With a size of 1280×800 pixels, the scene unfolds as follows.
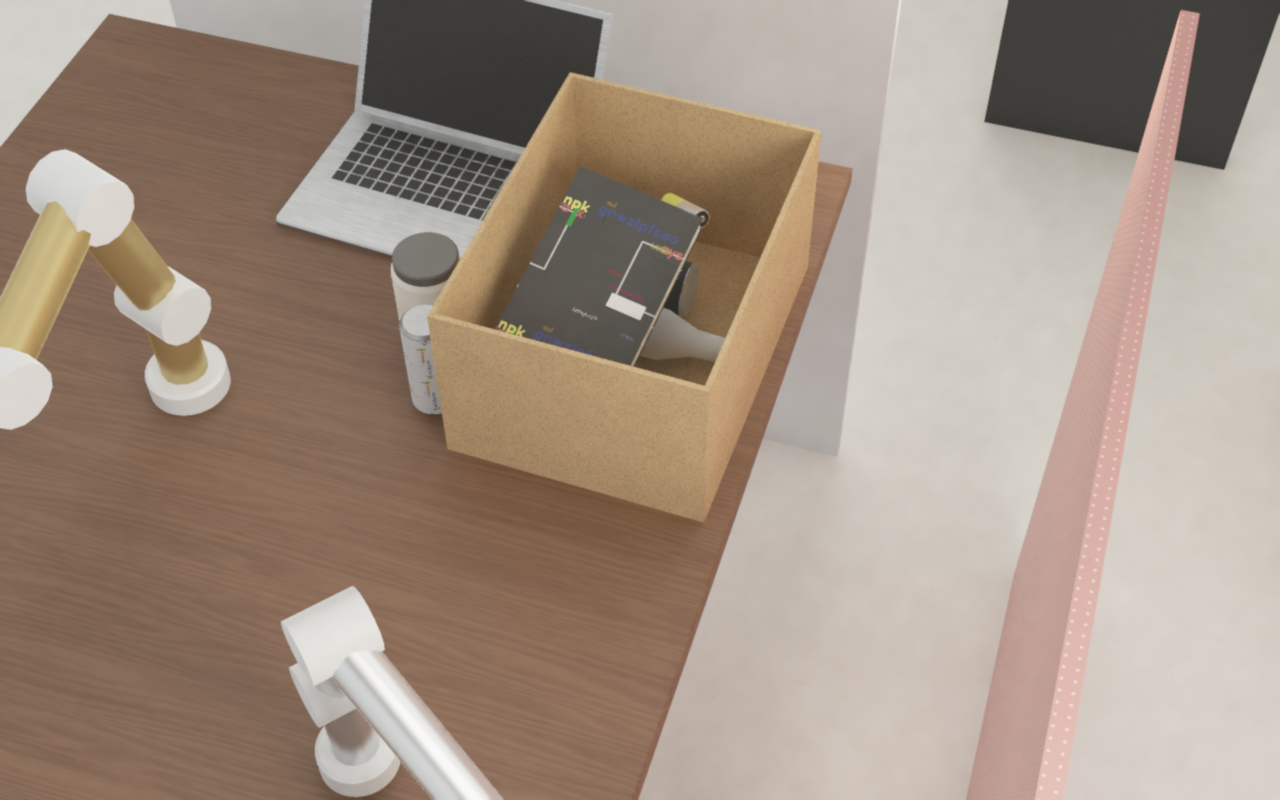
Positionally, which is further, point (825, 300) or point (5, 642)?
point (825, 300)

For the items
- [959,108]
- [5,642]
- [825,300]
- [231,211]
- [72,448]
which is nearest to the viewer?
[5,642]

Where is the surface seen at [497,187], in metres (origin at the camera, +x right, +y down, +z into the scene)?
(-0.179, -0.267, 2.125)

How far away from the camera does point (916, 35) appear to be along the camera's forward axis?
3580 millimetres

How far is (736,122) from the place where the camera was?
1908mm

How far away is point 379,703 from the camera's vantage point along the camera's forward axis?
1.391 meters

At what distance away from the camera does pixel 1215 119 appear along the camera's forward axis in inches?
126.97

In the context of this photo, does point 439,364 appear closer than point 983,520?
Yes

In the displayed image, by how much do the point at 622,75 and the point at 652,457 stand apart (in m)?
0.806

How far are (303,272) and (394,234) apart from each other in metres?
0.120

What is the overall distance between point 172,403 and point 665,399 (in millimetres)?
590

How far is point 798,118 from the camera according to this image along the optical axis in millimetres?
2335

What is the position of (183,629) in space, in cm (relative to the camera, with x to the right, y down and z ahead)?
(-46.8, 23.5, 173.5)

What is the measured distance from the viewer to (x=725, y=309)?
2005 mm

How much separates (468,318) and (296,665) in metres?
0.465

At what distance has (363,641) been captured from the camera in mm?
1388

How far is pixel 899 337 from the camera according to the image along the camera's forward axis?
3.043 m

